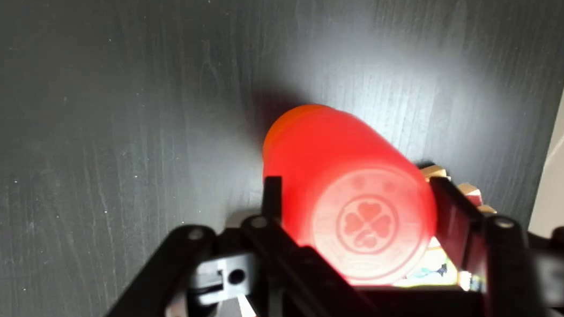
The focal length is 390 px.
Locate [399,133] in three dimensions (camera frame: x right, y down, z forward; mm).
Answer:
(92, -20, 309)

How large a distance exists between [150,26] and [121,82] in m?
0.044

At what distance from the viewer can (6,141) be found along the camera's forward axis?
274 mm

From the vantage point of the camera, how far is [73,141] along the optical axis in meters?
0.280

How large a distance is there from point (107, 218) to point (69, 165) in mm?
48

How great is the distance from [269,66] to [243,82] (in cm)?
2.2

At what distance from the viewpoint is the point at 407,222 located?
14.7 centimetres

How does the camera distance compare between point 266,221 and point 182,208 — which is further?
point 182,208

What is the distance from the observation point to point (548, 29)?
30.1 cm

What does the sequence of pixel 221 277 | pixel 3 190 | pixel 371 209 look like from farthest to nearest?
pixel 3 190 > pixel 371 209 > pixel 221 277

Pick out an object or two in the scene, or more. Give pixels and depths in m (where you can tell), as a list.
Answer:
- orange cup [279, 123]
- pink cup [364, 227]: 0.146 m

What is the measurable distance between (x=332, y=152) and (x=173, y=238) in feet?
0.231

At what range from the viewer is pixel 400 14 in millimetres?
285

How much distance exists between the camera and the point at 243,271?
0.385 feet

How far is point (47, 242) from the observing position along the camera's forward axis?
0.974ft

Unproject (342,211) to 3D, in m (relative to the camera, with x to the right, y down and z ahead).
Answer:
(0.022, 0.020, 0.144)

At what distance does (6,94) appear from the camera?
0.266m

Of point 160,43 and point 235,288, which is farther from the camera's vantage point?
point 160,43
